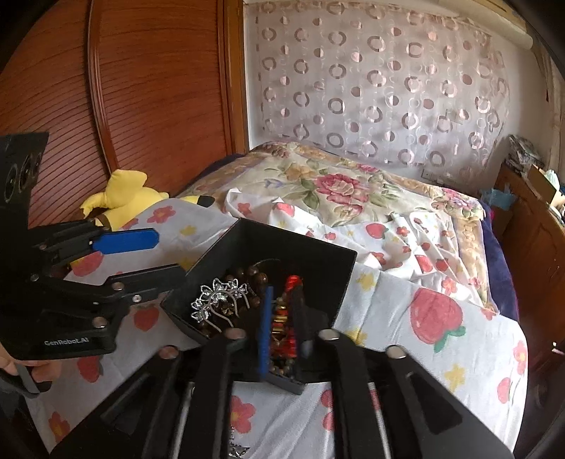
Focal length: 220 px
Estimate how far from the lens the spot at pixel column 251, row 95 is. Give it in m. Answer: Approx. 1.816 m.
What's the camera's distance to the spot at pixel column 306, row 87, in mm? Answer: Approx. 1568 mm.
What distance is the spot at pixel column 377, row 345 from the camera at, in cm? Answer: Approx. 17.5 cm.
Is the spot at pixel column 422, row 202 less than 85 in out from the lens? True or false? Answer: True.
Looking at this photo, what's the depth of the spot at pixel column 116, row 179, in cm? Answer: Approx. 46.7 cm.
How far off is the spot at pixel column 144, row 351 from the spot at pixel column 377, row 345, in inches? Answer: Approx. 9.1 in.
